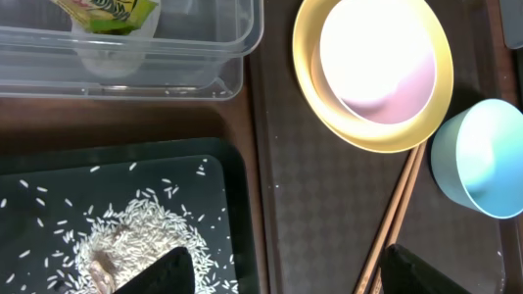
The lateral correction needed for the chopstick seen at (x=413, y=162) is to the right.
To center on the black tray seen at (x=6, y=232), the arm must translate left.
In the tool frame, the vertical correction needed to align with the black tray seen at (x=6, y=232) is 7.2 cm down.
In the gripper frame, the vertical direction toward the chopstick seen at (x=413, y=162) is down.
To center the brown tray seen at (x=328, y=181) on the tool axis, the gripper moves 4.2 cm to the right and 8.7 cm down.
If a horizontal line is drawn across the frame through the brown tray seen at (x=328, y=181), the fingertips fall below it.
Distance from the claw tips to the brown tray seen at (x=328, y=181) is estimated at 20.9 cm.
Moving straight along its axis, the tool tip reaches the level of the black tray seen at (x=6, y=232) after 9.6 cm.
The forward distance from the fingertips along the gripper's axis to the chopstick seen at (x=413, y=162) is 22.4 cm.
